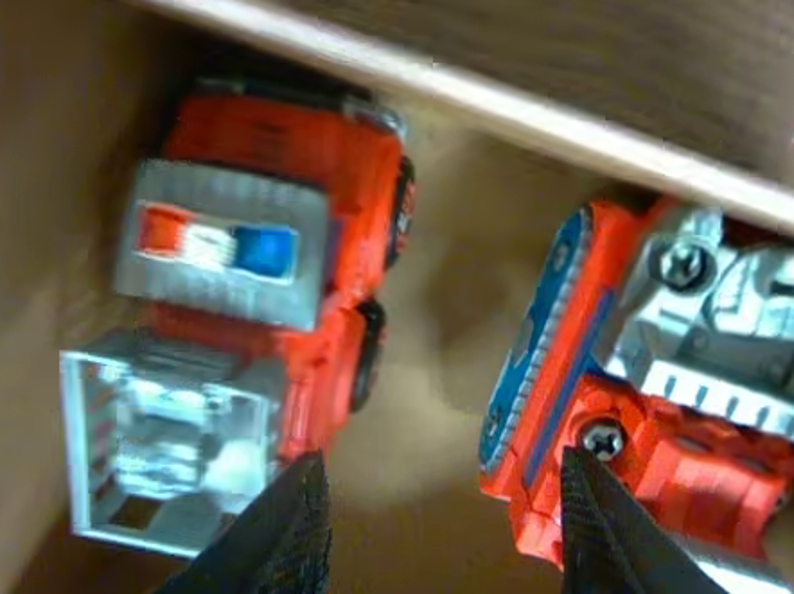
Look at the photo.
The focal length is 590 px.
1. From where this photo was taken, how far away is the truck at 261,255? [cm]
11.0 cm
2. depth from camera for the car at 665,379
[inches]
4.6 in
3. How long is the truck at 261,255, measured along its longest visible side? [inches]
4.1 in
